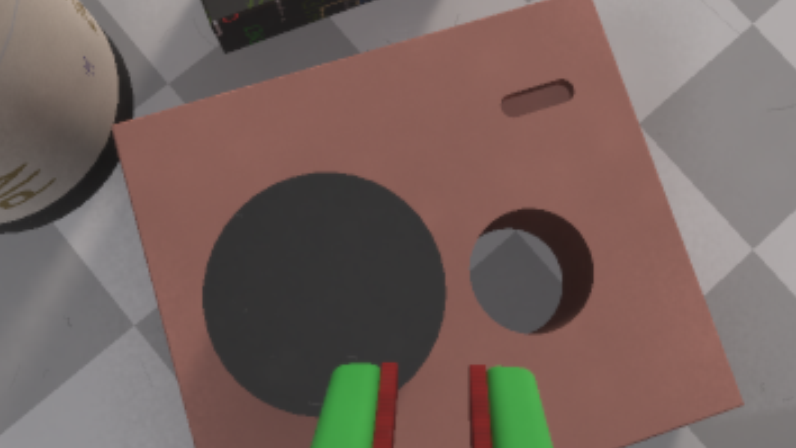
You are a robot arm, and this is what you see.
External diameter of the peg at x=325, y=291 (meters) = 0.042 m
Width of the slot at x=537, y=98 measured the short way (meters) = 0.006 m
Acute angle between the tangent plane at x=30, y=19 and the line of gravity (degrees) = 0°
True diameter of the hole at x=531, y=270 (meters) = 0.028 m
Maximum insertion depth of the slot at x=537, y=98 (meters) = 0.005 m
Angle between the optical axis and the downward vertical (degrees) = 8°
